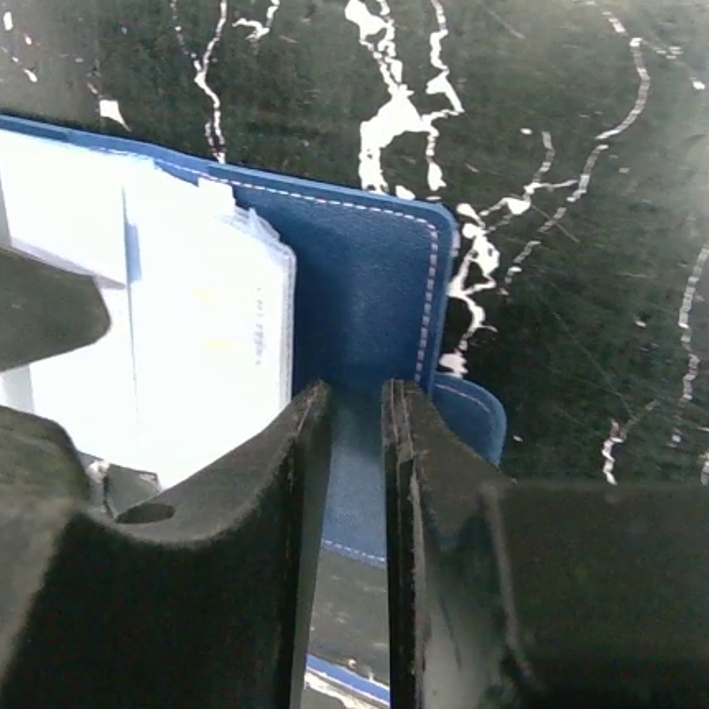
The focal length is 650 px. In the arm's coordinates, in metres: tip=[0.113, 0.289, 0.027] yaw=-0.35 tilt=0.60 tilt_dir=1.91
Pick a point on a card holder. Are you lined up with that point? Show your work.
Card holder: pixel (374, 255)
Going straight down, the gripper lands at: (375, 371)
Gap right in the image ≈ 0.000 m
Gap up in the image ≈ 0.030 m
Image right, in the arm's axes = (cos(yaw), sin(yaw)) = (cos(-0.35), sin(-0.35)) = (0.939, -0.343)
Image up, in the arm's axes = (-sin(yaw), cos(yaw)) = (0.343, 0.939)
Move = gap right × image right + gap up × image up = 0.000 × (0.939, -0.343) + 0.030 × (0.343, 0.939) = (0.010, 0.028) m
New position = tip + move = (0.113, 0.289) + (0.010, 0.028) = (0.123, 0.317) m
Distance to move = √(0.010² + 0.028²) = 0.030 m
Lined up (within 0.02 m)? 0.030 ≥ 0.02, so no
